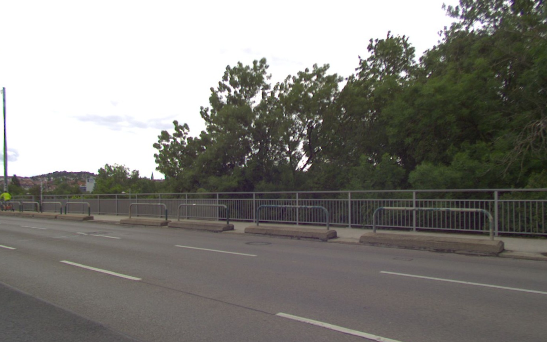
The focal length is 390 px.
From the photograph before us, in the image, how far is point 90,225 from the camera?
63.5 feet

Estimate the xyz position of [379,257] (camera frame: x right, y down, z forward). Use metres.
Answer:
(2.35, 1.88, 8.90)

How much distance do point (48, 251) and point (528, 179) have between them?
15.5 meters

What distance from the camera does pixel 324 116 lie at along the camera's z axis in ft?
73.8

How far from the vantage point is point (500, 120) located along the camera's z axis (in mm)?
15884

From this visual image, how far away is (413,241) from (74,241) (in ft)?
33.4

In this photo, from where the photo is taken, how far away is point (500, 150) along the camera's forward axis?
14.8m

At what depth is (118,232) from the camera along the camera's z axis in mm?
15190

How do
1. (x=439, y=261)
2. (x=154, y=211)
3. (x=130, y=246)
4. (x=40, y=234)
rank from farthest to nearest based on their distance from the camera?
(x=154, y=211)
(x=40, y=234)
(x=130, y=246)
(x=439, y=261)

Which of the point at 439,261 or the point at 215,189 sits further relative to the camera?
the point at 215,189

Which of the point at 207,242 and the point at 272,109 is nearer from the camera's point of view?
the point at 207,242

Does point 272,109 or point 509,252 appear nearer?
point 509,252

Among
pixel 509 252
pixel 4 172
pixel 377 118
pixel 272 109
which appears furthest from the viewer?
pixel 4 172

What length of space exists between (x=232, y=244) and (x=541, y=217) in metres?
8.42

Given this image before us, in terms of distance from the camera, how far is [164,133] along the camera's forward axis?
22886mm

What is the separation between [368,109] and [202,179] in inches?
374

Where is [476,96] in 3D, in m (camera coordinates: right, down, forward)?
(7.99, -2.83, 16.26)

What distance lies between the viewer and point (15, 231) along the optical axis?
15745 mm

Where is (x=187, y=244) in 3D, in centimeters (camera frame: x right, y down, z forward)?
(-251, 207, 1128)

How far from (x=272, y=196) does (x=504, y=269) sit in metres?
12.8

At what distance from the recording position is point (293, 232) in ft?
40.1

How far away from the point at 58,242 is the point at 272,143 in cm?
1217

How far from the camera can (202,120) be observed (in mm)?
26050
